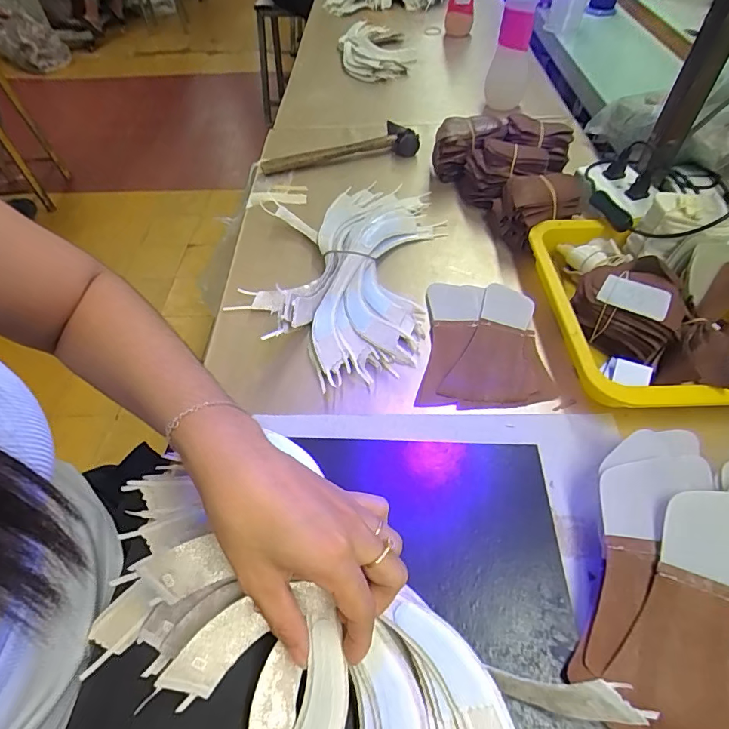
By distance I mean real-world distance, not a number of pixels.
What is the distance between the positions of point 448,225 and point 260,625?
493 millimetres

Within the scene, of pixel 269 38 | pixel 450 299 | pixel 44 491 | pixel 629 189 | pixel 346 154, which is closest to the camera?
pixel 44 491

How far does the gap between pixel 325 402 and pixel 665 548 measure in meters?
0.282

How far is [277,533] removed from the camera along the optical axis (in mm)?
222

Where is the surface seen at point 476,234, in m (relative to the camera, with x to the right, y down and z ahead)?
(0.144, -0.168, 0.573)

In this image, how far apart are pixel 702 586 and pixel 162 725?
33.8 cm

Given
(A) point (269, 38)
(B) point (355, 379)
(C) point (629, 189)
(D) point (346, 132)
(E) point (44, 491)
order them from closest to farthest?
(E) point (44, 491) < (B) point (355, 379) < (C) point (629, 189) < (D) point (346, 132) < (A) point (269, 38)

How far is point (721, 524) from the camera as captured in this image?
0.291m

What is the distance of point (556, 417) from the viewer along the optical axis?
0.402 meters

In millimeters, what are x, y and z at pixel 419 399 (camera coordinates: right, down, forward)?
(52, 33, 420)

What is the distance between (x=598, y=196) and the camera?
0.525m

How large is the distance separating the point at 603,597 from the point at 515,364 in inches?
8.19

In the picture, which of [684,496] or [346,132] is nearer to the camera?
[684,496]

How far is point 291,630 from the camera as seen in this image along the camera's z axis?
0.781 feet

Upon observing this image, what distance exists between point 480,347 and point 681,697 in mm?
291

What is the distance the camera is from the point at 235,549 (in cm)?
22.7

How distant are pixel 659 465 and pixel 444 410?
6.67 inches

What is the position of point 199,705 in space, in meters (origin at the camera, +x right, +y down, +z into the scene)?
(-0.097, 0.201, 0.262)

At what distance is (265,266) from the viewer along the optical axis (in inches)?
21.99

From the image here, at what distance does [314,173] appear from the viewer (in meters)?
0.676

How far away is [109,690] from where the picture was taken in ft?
0.878

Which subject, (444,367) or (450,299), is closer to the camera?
(444,367)

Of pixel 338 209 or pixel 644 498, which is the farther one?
pixel 338 209
